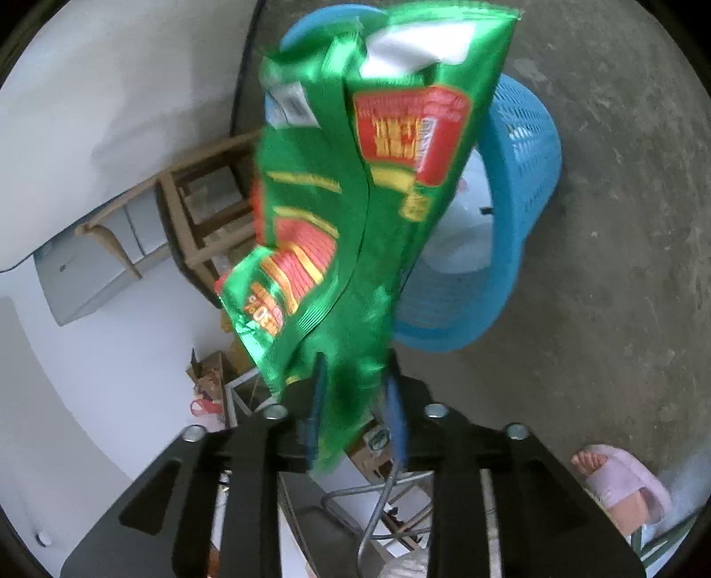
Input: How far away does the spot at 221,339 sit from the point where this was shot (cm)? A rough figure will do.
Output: 217 centimeters
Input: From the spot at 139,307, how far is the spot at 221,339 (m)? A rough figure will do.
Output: 0.81 meters
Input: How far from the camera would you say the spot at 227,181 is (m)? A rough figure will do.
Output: 1.42 meters
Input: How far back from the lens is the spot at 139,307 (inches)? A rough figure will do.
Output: 71 inches
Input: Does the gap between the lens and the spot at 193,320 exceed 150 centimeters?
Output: yep
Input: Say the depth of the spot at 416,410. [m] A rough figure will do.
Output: 0.08 meters
